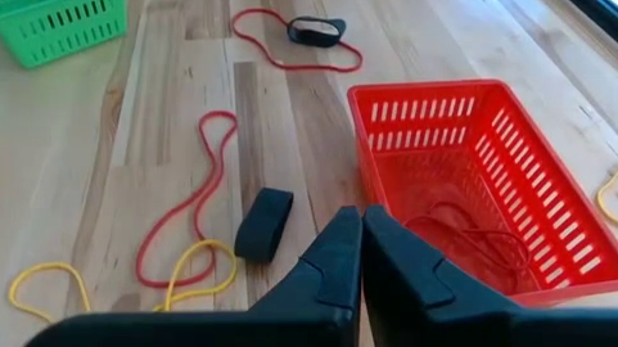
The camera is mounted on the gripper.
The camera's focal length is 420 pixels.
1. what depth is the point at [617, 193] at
295 mm
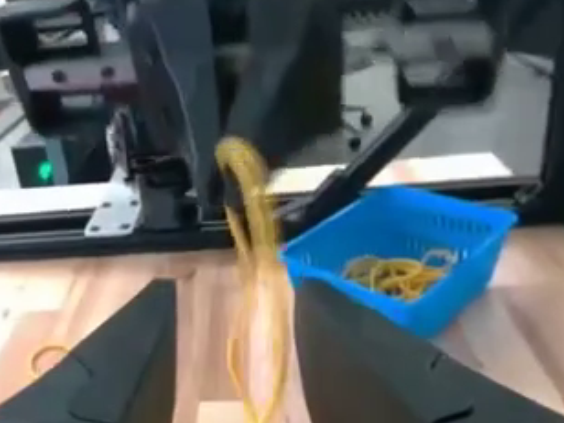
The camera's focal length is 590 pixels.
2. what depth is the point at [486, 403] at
66 mm
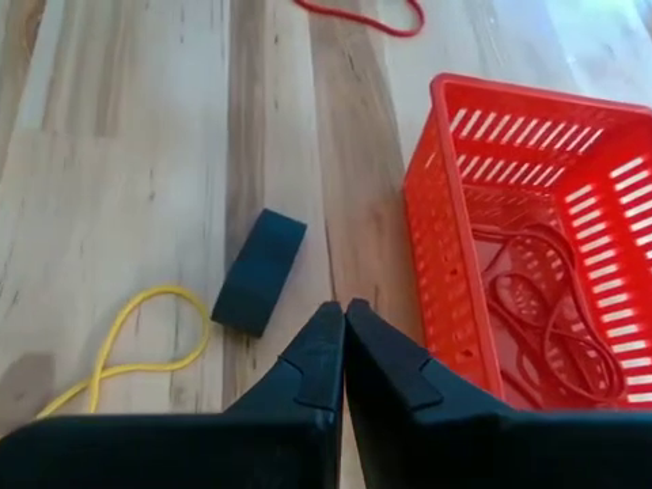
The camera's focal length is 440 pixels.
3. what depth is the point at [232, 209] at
188 mm
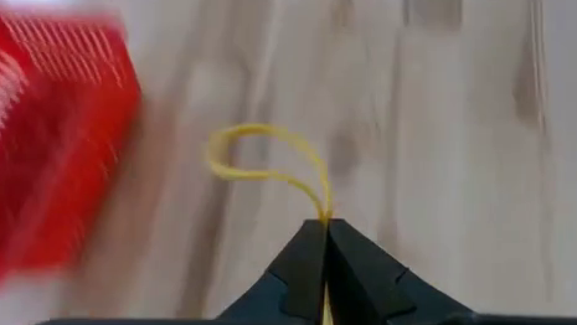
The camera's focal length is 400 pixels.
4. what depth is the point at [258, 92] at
266 mm
